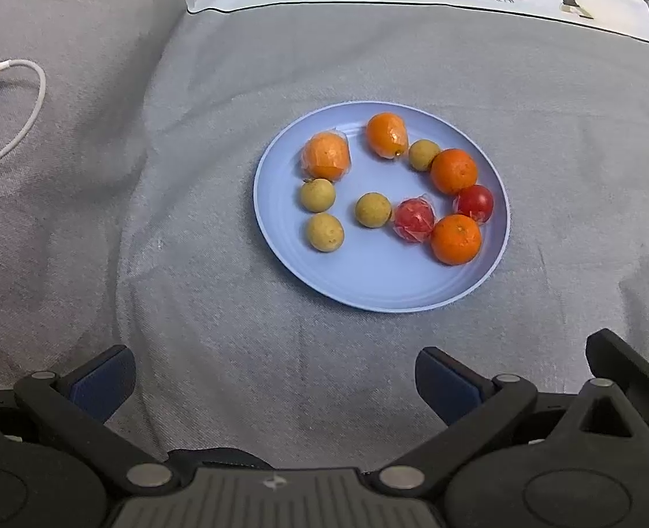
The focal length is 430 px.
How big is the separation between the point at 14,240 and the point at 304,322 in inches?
7.59

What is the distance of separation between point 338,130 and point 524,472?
339 mm

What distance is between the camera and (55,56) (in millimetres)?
226

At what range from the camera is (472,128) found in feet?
1.268

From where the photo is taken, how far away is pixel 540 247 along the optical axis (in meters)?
0.322

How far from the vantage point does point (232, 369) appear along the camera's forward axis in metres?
0.277

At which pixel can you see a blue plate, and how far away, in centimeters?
(384, 291), 30.3 centimeters

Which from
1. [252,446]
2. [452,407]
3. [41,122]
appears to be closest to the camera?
[452,407]

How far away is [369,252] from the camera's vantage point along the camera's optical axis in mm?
318

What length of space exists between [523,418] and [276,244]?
237 millimetres

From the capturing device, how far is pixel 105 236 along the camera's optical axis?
283 mm

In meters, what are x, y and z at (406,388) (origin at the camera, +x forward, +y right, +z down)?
(0.276, 0.056, 0.083)

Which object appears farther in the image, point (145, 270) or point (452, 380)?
point (145, 270)

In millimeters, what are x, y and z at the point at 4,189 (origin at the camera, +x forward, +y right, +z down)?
(182, -170, -39)

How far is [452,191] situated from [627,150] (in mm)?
255

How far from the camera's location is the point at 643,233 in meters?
0.328

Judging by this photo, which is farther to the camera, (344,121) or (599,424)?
(344,121)

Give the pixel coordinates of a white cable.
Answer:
(2, 150)

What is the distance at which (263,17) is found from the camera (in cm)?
47.7

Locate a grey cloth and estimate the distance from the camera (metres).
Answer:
[199, 300], 0.297 metres
